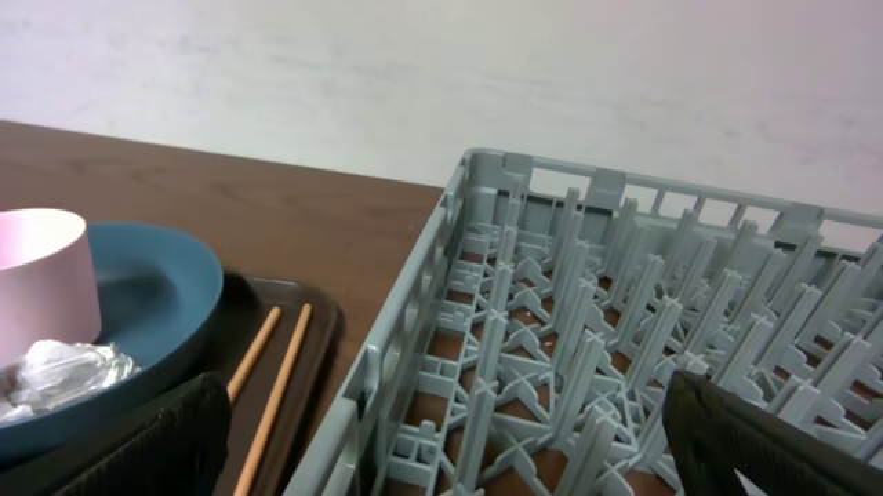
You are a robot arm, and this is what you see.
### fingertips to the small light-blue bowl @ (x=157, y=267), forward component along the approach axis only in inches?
9.8

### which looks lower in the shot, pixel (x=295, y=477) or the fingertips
pixel (x=295, y=477)

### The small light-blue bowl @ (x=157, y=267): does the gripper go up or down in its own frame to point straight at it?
down

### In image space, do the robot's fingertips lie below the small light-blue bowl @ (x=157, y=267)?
yes

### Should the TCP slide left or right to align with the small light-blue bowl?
left

